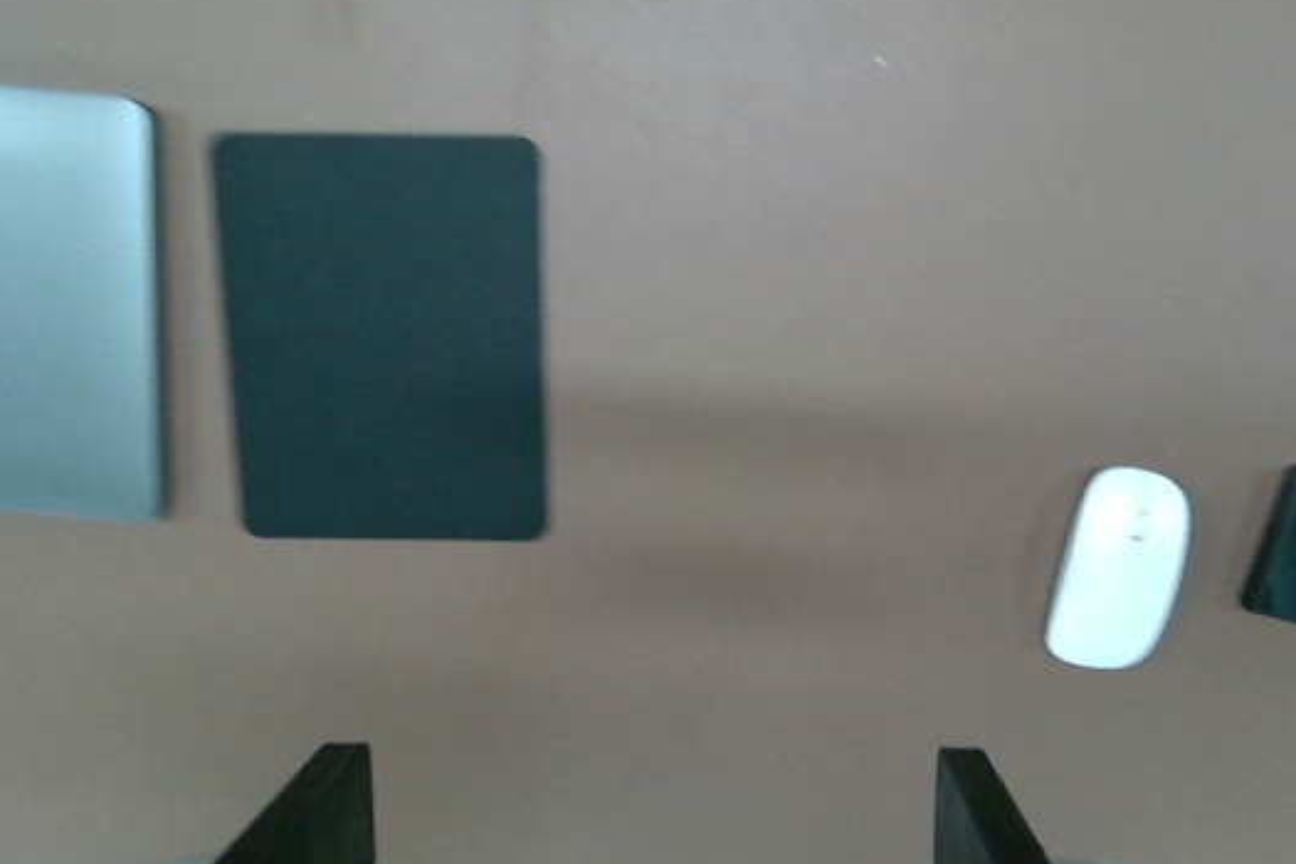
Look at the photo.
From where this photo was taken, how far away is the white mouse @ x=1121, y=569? ~0.500 m
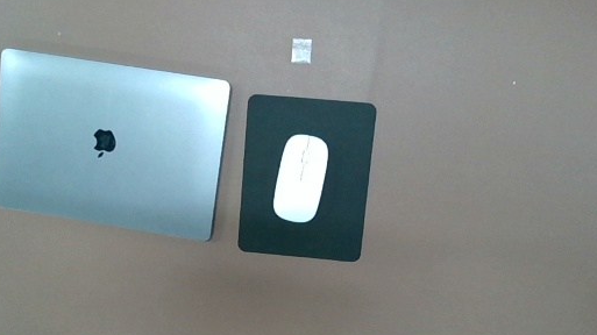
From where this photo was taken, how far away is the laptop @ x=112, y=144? ~0.585 m
